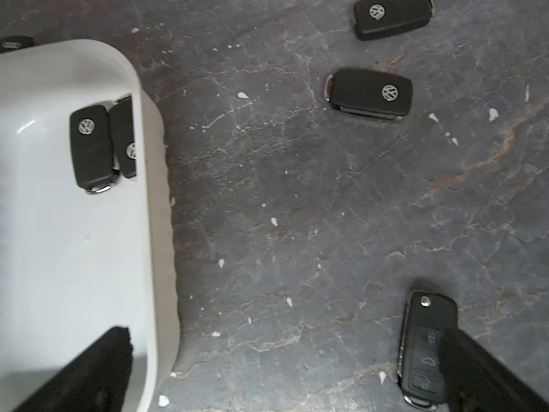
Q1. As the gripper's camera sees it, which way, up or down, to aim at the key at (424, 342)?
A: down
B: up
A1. A: down

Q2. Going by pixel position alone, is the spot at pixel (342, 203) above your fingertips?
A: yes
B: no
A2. A: yes

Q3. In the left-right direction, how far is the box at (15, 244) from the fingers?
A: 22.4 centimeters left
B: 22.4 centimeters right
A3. A: 22.4 centimeters left

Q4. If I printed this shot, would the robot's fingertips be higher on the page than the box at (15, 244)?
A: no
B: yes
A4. A: no

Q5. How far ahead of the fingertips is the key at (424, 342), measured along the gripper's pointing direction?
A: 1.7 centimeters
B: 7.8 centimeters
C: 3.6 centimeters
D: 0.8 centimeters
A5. B: 7.8 centimeters

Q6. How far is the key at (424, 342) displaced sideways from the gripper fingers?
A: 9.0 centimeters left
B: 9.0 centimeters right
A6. B: 9.0 centimeters right

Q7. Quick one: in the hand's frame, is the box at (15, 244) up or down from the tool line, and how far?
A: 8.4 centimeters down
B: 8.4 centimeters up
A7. A: 8.4 centimeters down

